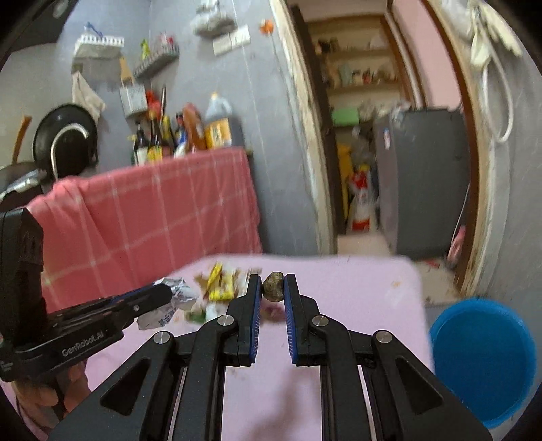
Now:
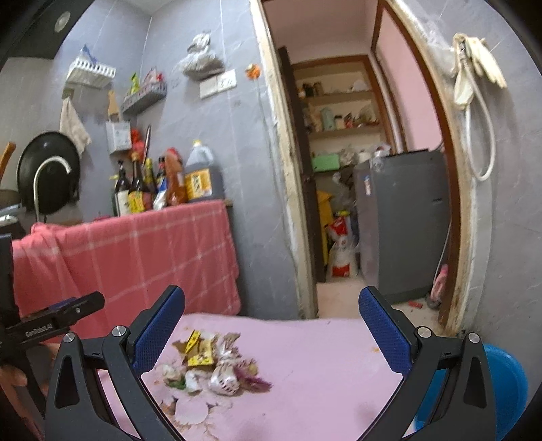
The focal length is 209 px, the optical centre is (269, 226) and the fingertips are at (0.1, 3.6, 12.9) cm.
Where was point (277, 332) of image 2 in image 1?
[298, 267]
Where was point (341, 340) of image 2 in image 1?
[361, 275]
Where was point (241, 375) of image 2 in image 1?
[261, 306]
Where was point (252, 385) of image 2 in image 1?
[272, 315]
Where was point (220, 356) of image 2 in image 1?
[241, 289]
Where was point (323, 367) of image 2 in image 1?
[343, 299]
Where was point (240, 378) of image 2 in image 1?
[261, 309]
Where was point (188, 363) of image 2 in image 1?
[209, 297]
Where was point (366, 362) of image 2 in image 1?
[386, 296]
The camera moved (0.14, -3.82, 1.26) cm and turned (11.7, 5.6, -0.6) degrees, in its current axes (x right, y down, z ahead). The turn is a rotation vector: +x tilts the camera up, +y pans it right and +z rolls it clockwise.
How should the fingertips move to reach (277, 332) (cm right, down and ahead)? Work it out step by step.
Same point in image 1: (298, 267)
Lens distortion: too large to triangulate
Depth by eye ≈ 32.9 cm
Right of the camera ≈ 1.4 cm
Down from the camera ≈ 18.3 cm
From the fingertips = (right, down, depth) - fingertips = (1.4, 18.3, 32.9) - (0.1, 3.6, 12.9) = (1.3, 14.7, 20.0) cm
If I closed now, would that point be between the fingertips? no
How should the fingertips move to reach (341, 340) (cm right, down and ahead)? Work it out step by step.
Same point in image 1: (361, 275)
Lens distortion: too large to triangulate
Depth by eye ≈ 26.6 cm
Right of the camera ≈ 10.9 cm
Down from the camera ≈ 17.1 cm
From the fingertips = (right, down, depth) - fingertips = (10.9, 17.1, 26.6) - (0.1, 3.6, 12.9) = (10.8, 13.5, 13.7) cm
If I closed now, would that point be between the fingertips? no
